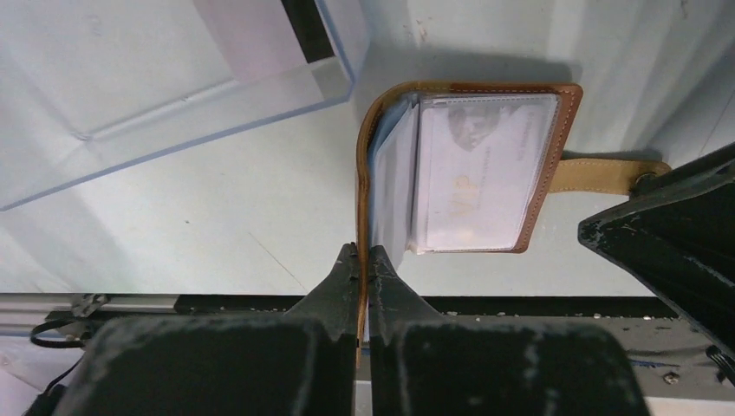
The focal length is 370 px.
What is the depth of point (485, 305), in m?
0.281
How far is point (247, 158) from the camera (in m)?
0.219
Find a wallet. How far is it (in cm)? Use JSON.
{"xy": [463, 166], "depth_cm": 18.4}
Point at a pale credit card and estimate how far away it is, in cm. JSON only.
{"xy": [485, 132], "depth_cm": 17.2}
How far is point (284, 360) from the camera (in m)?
0.032
